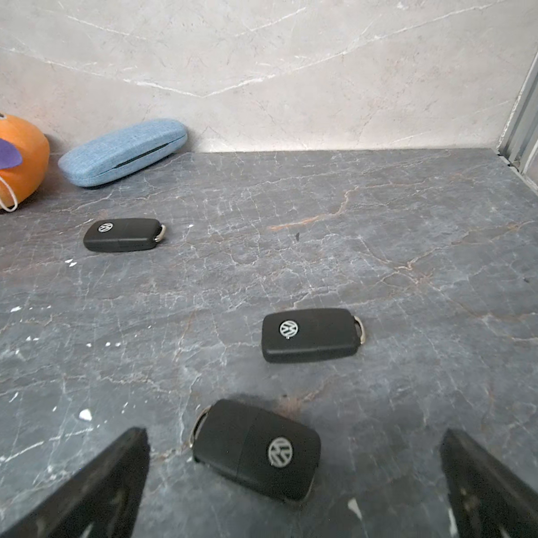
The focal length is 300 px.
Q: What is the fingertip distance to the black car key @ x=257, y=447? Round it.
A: About 7 cm from the black car key @ x=257, y=447.
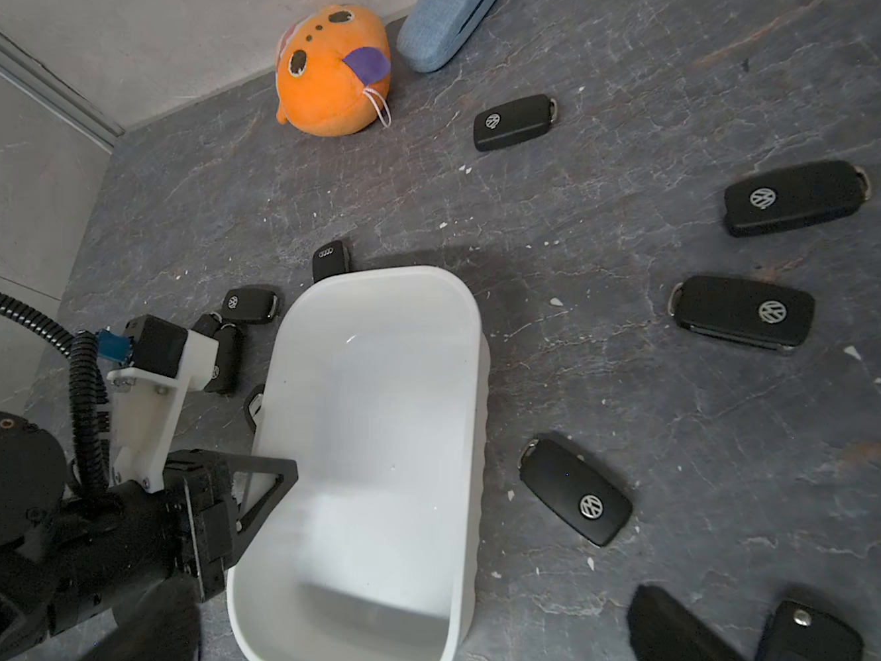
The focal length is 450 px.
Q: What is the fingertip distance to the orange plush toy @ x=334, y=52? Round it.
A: About 42 cm from the orange plush toy @ x=334, y=52.
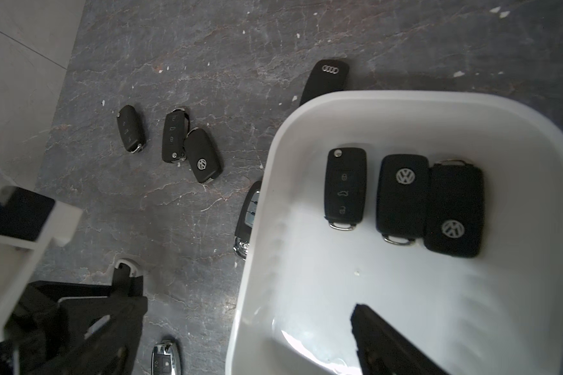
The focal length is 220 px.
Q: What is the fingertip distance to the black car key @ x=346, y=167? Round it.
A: About 15 cm from the black car key @ x=346, y=167.
